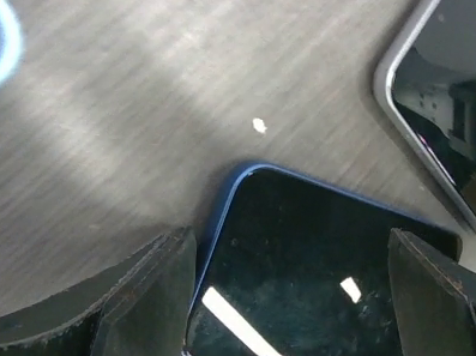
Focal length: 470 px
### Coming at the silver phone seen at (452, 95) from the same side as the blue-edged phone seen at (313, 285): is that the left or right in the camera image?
left

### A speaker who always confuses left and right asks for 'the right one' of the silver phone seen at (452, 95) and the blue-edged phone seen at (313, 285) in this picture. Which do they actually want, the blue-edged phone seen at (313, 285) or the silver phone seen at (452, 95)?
the blue-edged phone

